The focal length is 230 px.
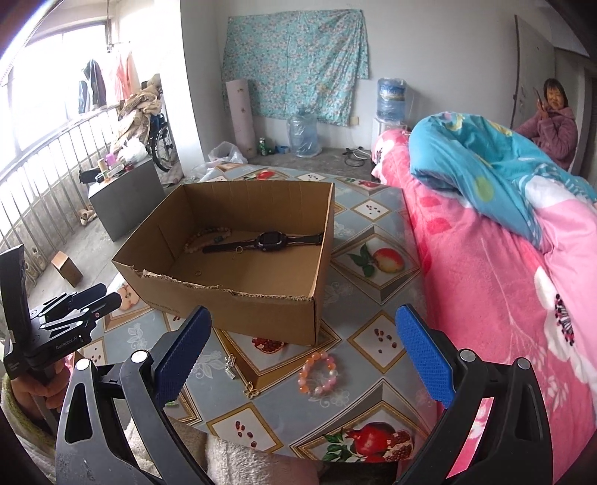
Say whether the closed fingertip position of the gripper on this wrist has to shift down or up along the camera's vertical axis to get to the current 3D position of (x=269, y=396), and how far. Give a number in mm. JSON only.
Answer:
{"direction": "down", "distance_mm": 141}

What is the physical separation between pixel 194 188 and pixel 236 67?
6.634ft

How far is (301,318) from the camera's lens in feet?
0.726

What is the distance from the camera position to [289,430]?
194 mm

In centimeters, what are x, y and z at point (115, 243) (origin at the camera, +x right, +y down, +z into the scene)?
(-136.8, -1.5, 123.9)

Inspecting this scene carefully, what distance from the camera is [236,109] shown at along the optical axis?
68.34 inches

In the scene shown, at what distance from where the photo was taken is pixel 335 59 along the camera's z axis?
58.83 inches

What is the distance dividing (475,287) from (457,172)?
0.810ft

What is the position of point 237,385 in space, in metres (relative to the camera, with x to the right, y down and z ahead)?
(-0.083, 0.172, 0.236)

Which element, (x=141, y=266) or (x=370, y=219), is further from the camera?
(x=370, y=219)

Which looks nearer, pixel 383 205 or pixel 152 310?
pixel 152 310

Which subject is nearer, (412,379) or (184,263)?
(412,379)

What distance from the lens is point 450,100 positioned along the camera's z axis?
147.5cm

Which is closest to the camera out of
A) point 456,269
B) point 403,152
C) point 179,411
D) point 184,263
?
point 179,411

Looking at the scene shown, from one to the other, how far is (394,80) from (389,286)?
73.81 inches

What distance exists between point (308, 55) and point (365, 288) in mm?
2088

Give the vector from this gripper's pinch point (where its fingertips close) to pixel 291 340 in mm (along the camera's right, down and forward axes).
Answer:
(-18, 82, 140)

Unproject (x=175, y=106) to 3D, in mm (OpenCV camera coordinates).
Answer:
(-1072, -1148, 1413)

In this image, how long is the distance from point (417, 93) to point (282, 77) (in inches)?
48.30

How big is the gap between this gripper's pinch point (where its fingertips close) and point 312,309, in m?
0.081

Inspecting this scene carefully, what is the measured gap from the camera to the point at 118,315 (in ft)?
0.988

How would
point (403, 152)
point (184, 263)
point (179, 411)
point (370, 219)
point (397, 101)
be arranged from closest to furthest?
point (179, 411) < point (184, 263) < point (370, 219) < point (403, 152) < point (397, 101)

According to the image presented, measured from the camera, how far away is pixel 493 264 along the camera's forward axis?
0.295 metres

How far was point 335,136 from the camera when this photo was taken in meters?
2.027

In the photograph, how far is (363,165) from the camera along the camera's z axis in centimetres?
180.3

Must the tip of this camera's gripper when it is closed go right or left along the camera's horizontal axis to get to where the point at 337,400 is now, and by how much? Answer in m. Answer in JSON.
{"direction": "right", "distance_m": 0.037}

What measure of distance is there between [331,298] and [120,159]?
1.824 m
